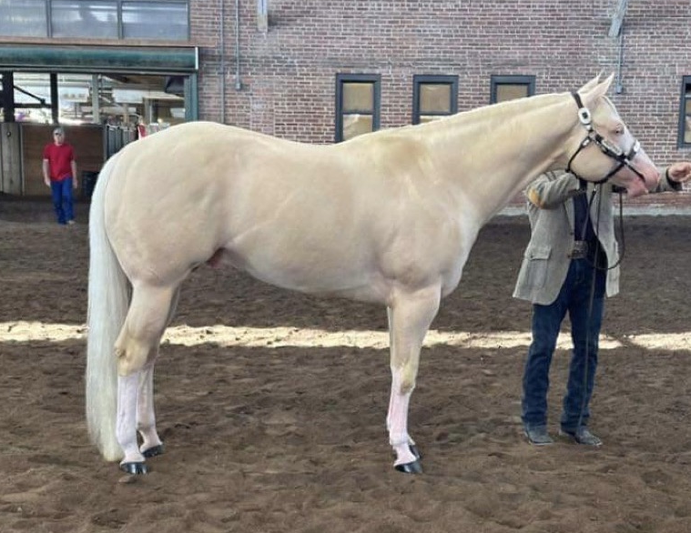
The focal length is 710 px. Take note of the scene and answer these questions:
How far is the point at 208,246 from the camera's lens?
11.7 ft

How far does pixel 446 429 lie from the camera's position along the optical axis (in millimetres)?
4412

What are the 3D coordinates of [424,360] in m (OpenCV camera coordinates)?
(0.66, 0.78, 5.92)

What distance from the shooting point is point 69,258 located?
10697 mm

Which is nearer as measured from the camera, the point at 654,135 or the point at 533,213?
the point at 533,213

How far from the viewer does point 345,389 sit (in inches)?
204

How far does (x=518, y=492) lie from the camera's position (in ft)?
11.4

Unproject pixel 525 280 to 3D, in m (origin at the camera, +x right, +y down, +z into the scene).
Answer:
(1.03, 0.08, 4.06)

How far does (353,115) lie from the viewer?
16.3 m

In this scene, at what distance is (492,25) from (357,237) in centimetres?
1381

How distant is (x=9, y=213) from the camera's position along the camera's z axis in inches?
665

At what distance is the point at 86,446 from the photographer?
13.2 feet

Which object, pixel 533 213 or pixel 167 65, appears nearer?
pixel 533 213

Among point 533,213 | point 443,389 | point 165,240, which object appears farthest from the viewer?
point 443,389

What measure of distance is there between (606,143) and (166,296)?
2373 mm

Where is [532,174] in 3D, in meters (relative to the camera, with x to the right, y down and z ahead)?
(1.01, -0.50, 3.85)

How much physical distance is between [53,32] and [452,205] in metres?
14.5

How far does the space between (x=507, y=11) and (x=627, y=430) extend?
13.4 metres

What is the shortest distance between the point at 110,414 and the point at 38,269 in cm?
658

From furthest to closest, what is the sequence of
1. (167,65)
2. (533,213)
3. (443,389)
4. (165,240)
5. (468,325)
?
1. (167,65)
2. (468,325)
3. (443,389)
4. (533,213)
5. (165,240)

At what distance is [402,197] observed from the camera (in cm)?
363

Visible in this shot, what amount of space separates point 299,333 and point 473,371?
184cm

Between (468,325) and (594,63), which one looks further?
(594,63)
